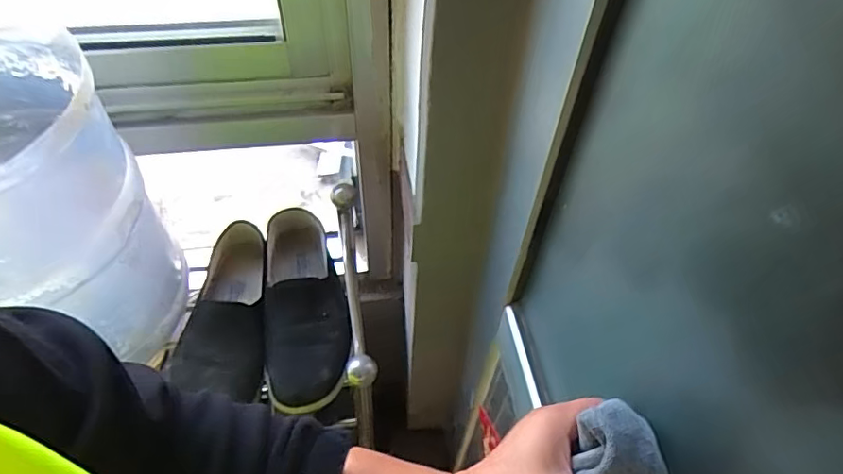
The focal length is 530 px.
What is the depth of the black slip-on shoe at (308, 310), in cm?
63.8
